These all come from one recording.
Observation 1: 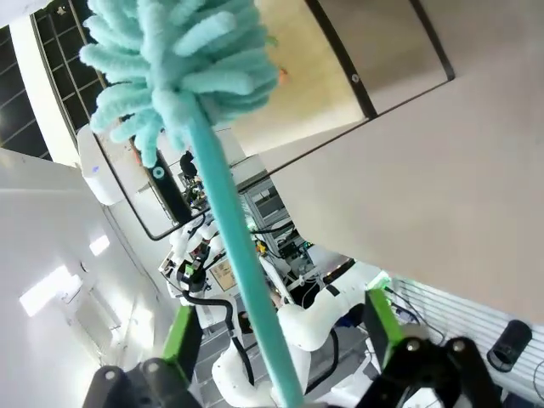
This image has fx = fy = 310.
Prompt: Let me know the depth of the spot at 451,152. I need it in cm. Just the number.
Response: 38

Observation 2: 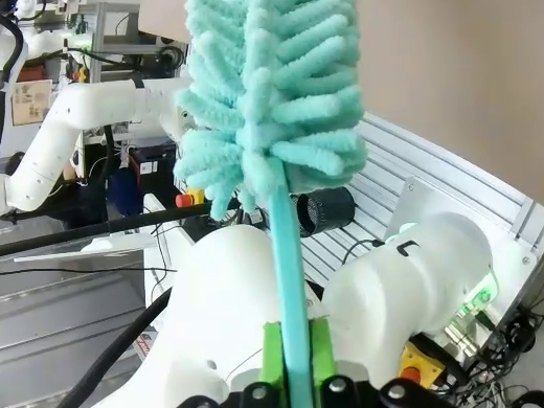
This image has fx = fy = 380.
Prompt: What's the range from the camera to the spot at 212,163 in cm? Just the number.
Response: 13

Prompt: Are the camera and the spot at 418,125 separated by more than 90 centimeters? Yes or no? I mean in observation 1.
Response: No.

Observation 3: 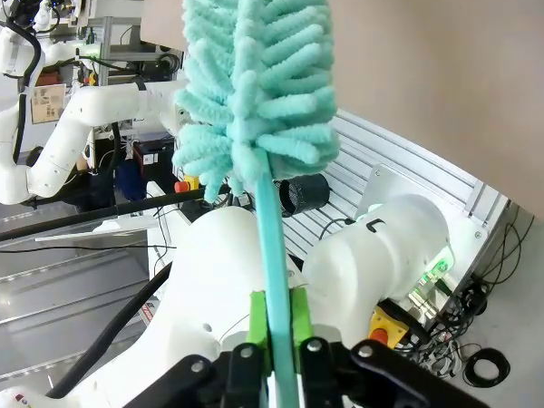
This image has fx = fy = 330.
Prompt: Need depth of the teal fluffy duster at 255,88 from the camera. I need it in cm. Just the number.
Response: 12

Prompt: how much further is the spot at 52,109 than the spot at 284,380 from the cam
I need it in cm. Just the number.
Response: 208

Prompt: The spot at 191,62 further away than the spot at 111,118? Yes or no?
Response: No.

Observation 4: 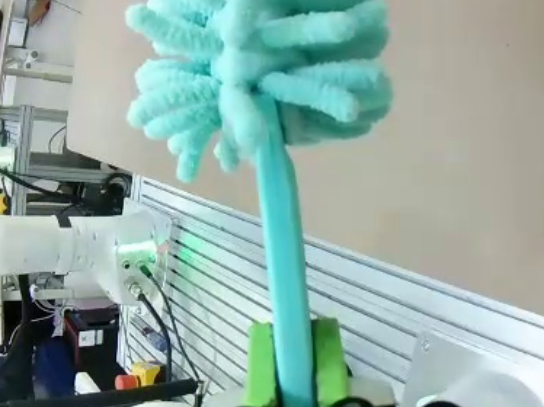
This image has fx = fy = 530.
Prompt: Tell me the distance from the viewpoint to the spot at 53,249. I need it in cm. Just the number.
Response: 90

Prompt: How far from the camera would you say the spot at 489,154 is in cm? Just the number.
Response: 36

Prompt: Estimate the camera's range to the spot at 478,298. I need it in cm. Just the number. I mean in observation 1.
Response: 46

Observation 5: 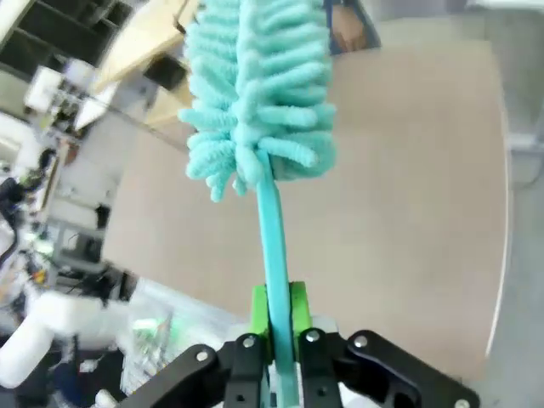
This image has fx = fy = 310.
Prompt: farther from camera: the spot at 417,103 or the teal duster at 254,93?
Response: spot at 417,103

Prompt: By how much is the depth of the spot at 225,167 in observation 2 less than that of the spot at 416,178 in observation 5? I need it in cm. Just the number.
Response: 33

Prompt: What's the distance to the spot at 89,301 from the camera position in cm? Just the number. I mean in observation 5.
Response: 79

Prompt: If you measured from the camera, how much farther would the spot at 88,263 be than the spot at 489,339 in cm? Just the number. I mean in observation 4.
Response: 52

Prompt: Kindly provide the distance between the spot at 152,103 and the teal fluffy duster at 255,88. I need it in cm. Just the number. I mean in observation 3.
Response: 87

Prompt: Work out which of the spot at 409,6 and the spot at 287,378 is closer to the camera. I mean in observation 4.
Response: spot at 287,378

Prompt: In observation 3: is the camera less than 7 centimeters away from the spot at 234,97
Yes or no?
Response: No.

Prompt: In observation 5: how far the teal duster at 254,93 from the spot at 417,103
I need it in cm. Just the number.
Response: 48

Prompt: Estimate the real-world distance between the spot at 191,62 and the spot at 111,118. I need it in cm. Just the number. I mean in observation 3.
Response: 81

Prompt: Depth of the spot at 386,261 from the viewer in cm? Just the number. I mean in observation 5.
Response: 46

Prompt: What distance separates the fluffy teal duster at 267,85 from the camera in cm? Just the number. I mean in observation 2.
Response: 12

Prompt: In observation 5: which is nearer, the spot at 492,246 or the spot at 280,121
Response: spot at 280,121

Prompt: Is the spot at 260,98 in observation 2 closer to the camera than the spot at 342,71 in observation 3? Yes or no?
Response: Yes.

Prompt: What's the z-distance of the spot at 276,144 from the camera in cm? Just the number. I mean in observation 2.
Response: 12

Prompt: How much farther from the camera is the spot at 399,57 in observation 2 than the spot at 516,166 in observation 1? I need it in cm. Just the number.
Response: 14

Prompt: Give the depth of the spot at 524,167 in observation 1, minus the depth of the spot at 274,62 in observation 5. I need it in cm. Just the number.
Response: 14

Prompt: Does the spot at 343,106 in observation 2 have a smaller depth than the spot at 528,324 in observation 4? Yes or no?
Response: Yes.

